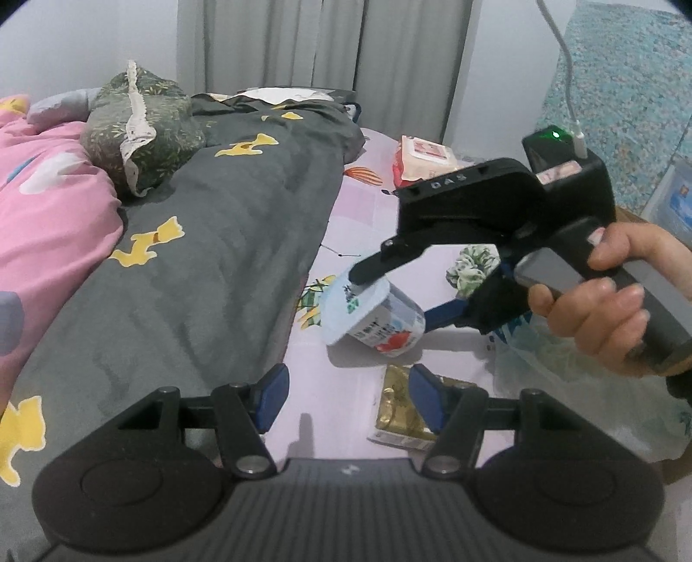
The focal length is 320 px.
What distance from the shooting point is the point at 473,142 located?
1.938m

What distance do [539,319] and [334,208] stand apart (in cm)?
27.3

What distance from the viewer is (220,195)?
0.933 ft

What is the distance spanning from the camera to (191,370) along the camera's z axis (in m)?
0.165

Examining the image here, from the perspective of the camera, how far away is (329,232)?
1.178ft

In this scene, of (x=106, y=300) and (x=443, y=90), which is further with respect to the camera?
(x=443, y=90)

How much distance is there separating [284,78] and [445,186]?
8.173ft

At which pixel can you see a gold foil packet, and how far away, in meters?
(400, 407), 0.191 meters

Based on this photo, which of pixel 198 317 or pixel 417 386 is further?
pixel 198 317

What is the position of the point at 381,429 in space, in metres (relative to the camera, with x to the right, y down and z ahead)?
(0.019, 0.082, 0.183)

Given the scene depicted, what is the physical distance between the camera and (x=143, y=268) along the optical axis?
0.676 ft

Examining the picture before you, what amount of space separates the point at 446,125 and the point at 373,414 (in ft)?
7.837

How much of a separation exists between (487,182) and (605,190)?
8.7 centimetres

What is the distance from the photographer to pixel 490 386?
9.84 inches

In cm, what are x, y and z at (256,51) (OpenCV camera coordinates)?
(-71.7, -185.6, 188.4)

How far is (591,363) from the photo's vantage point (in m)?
0.194

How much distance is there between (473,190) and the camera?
15.8cm

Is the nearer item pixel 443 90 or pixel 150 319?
pixel 150 319
